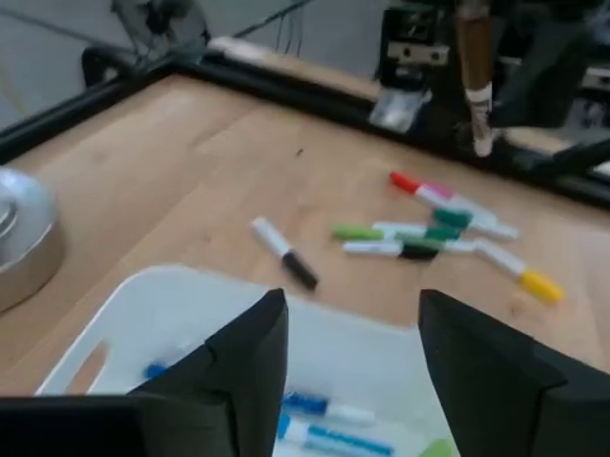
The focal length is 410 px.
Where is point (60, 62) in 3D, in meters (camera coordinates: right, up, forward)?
(-1.447, 0.981, 2.444)

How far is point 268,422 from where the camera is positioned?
0.081m

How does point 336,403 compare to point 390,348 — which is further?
point 336,403

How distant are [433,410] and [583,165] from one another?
38.8cm

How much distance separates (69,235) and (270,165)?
202 mm

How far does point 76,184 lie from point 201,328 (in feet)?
0.725

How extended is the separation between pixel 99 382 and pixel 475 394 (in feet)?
0.592

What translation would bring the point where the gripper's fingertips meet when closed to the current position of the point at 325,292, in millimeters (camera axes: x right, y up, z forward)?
(4, -30, 213)

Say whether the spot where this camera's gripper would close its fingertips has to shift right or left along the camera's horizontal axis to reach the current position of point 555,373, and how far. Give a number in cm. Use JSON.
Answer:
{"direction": "right", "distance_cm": 2.6}

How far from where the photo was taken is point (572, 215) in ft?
1.513

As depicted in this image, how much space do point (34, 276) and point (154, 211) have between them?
0.109 metres

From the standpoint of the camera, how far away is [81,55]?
0.512m

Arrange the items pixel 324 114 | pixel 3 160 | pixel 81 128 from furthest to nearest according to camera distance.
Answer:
pixel 324 114, pixel 81 128, pixel 3 160

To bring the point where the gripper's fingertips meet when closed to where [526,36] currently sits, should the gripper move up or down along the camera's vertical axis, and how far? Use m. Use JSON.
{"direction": "up", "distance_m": 0.135}

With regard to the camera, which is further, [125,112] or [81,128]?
[125,112]

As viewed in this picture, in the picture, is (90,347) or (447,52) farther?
(447,52)

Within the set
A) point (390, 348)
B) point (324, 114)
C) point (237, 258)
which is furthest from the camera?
point (324, 114)

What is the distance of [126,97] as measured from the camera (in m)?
0.498

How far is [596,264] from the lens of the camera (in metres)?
0.401

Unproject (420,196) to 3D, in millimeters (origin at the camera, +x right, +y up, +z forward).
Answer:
(122, 34, 436)

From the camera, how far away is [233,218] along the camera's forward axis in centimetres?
36.9

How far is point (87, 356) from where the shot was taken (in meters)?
0.183

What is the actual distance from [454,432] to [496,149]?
19.06 inches

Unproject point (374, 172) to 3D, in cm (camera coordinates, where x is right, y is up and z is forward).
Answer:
(7.8, 6.3, 46.2)

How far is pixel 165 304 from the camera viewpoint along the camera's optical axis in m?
0.219

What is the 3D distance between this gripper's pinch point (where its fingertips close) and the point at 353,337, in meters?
0.110

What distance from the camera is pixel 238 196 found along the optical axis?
394 millimetres
